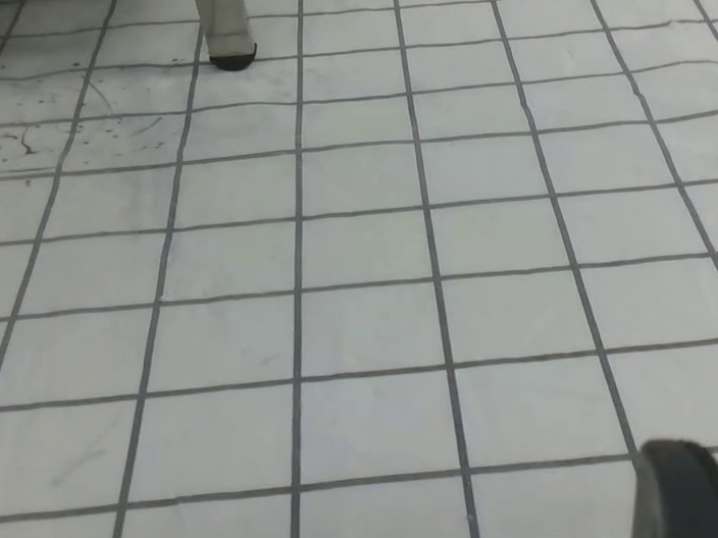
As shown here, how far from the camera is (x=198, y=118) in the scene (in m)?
0.402

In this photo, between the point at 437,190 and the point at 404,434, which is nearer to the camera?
the point at 404,434

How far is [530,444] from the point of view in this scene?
264 mm

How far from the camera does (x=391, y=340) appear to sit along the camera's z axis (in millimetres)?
297

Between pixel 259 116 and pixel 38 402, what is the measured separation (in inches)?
6.47

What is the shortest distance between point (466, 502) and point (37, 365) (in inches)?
5.73

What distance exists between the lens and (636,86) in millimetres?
397

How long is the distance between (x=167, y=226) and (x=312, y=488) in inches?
5.23

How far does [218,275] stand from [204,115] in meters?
0.104

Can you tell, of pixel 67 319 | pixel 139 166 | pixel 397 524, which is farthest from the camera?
pixel 139 166

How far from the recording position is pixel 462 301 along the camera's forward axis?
0.308m

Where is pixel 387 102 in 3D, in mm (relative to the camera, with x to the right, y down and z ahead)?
(12, -72, 402)

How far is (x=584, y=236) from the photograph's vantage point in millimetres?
327

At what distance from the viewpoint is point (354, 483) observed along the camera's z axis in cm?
25.9

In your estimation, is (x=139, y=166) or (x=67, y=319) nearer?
(x=67, y=319)

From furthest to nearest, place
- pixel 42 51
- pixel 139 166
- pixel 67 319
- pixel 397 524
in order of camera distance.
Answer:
pixel 42 51
pixel 139 166
pixel 67 319
pixel 397 524

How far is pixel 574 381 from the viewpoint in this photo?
279 mm

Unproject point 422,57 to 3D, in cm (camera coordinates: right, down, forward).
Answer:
(3.0, -9.8, 42.9)

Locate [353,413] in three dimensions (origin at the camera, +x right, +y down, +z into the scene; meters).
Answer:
(-0.002, 0.043, 0.277)

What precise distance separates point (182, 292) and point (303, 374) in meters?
0.059

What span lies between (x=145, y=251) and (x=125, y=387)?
0.065 metres

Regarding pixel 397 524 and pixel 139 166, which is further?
pixel 139 166

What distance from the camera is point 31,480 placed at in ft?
0.880
